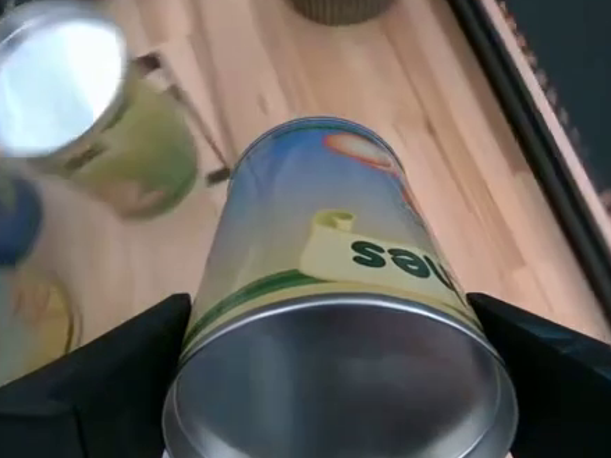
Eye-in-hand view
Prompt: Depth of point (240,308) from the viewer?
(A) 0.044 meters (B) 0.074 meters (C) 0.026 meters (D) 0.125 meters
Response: (B)

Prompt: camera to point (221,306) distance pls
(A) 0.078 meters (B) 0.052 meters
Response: (A)

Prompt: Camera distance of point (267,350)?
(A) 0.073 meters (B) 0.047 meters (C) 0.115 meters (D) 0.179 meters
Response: (A)

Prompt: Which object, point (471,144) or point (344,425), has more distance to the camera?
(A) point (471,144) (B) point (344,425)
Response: (A)

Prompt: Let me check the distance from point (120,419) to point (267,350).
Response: 0.026 meters

